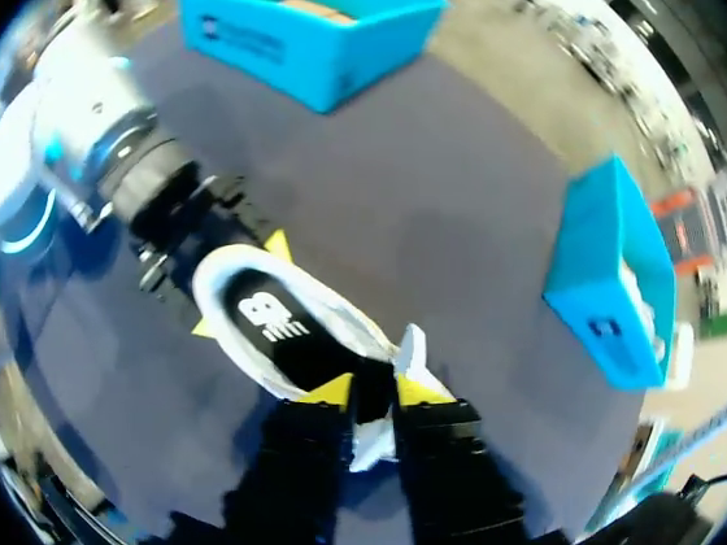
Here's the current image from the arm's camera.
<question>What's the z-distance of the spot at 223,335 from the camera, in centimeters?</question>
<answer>roughly 17.4 centimeters</answer>
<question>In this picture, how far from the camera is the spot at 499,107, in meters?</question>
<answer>roughly 0.430 meters</answer>
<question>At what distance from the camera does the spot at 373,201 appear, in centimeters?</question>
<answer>roughly 31.5 centimeters</answer>
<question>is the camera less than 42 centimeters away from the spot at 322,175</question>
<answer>yes</answer>
